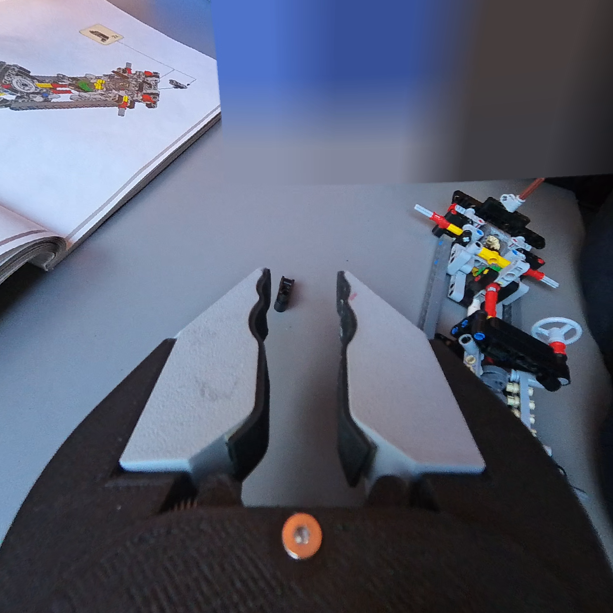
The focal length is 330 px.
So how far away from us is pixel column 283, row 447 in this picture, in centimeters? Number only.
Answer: 16.0
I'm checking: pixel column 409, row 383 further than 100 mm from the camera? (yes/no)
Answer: no
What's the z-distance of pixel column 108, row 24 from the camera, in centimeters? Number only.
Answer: 29.8
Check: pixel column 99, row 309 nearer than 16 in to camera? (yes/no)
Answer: yes
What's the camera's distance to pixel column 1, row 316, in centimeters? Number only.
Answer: 15.1
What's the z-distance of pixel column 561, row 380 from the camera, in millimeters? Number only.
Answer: 172
